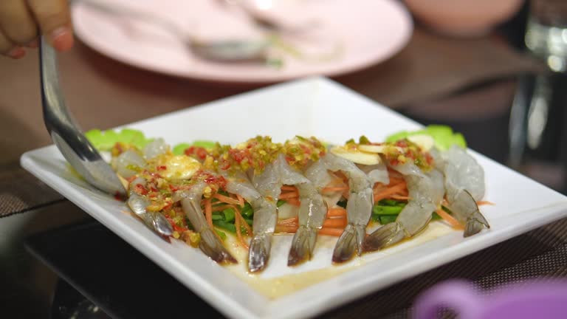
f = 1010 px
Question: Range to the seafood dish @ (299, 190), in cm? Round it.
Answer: 55 cm.

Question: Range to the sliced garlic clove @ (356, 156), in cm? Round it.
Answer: 57 cm.

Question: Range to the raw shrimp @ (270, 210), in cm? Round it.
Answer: 53 cm.

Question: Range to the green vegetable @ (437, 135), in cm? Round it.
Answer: 63 cm.

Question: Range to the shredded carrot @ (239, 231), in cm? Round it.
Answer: 54 cm.

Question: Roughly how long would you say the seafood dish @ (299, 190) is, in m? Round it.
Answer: 0.19 m.

